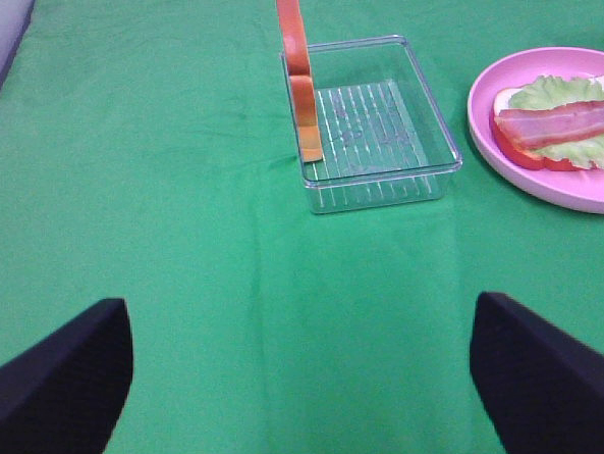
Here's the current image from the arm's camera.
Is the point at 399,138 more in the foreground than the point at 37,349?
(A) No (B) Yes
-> A
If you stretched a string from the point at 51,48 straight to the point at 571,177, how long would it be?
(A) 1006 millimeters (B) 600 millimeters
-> B
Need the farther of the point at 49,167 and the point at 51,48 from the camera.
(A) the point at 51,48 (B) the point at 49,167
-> A
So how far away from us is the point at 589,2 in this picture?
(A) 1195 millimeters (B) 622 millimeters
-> B
